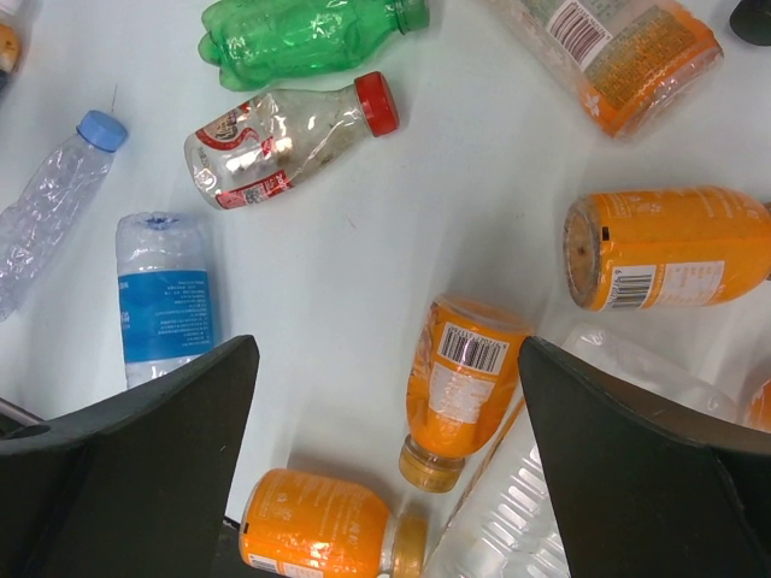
Horizontal move in the image needed to bring the blue-capped bottle seen at [166, 318] to the small orange-filled bottle seen at [311, 526]: right.
To place the blue-capped bottle seen at [166, 318] at the small orange bottle seen at [672, 247], the robot would have to move it horizontally to the right in the image.
Pushing the small orange bottle seen at [672, 247] to the blue-capped bottle seen at [166, 318] moves it, in depth from the camera, farther
The vertical direction in the picture that takes the small orange bottle seen at [672, 247] to the small orange-filled bottle seen at [311, 526] is down.
Sliding the small orange-filled bottle seen at [311, 526] over to the blue-capped bottle seen at [166, 318] would move it in the image in this vertical direction: up.
